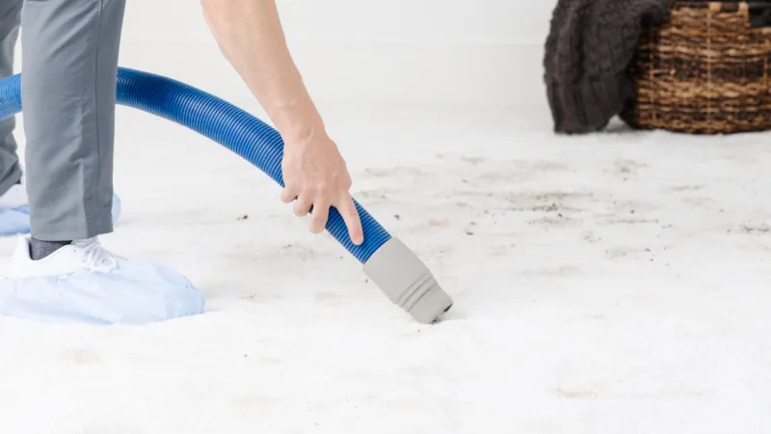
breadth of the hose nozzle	0.06m
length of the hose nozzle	0.12m
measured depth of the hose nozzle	2.00m
